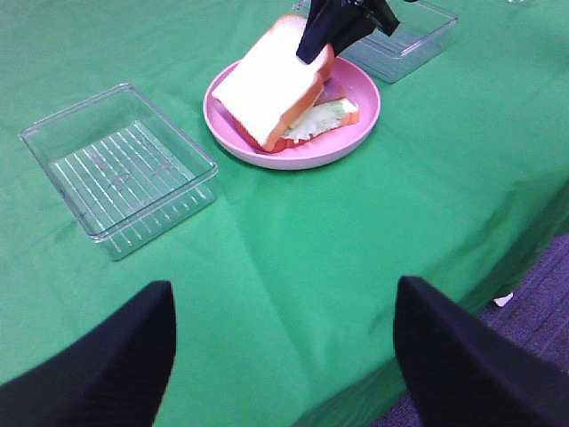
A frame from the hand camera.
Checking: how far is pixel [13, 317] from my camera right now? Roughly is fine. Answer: Approximately 39 centimeters
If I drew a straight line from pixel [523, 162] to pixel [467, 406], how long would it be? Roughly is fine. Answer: Approximately 48 centimeters
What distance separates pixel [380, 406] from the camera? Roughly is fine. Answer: Approximately 43 centimeters
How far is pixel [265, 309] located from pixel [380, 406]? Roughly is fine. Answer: Approximately 16 centimeters
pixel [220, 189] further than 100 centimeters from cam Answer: No
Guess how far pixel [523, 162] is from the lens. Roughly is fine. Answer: Approximately 49 centimeters
